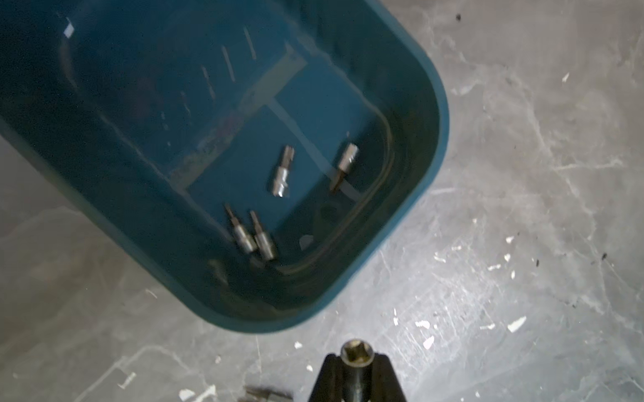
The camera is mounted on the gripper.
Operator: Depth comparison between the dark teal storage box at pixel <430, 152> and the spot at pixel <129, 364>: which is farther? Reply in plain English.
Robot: I think the spot at pixel <129, 364>.
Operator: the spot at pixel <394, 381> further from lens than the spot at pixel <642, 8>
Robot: No
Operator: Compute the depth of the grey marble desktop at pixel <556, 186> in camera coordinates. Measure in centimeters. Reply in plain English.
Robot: Roughly 20.4 cm.
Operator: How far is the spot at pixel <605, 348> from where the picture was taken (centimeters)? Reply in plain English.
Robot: Depth: 19.6 cm.
